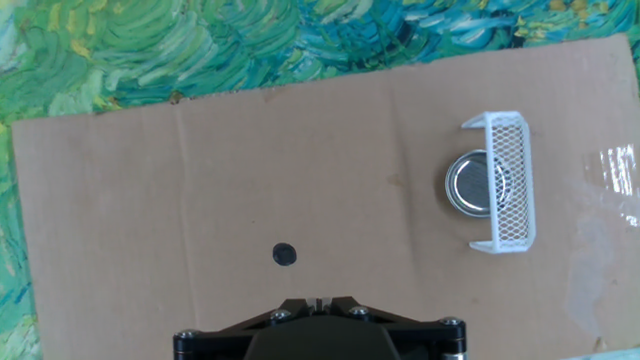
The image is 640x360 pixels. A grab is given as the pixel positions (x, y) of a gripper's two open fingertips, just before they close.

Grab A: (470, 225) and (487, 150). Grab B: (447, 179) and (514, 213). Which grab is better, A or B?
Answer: B

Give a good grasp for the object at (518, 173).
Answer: [[461, 185], [555, 180]]

